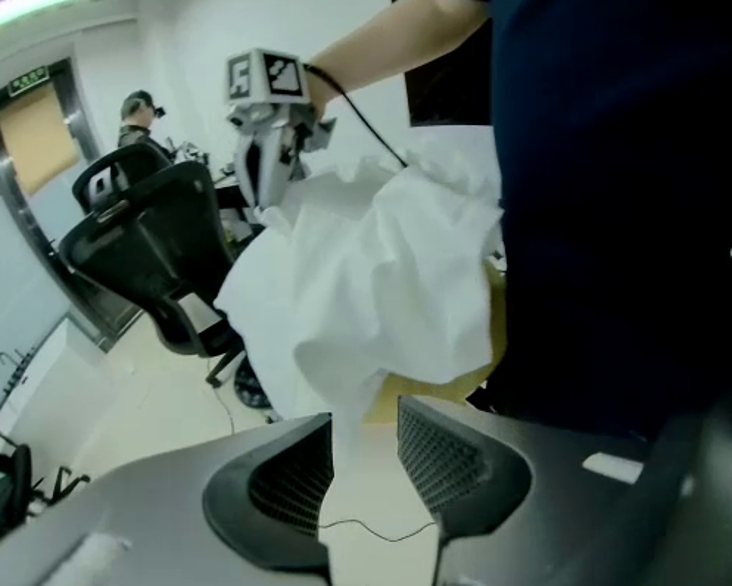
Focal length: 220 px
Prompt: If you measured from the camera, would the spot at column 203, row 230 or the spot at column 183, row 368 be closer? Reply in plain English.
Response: That would be the spot at column 203, row 230.

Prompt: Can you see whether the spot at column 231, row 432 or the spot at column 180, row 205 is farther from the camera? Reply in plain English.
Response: The spot at column 231, row 432 is the more distant one.

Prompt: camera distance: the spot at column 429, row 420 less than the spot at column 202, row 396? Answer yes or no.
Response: yes

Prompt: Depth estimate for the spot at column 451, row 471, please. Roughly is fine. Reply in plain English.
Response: Estimated at 7 centimeters.

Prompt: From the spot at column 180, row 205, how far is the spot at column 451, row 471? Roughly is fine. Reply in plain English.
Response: Close to 75 centimeters.

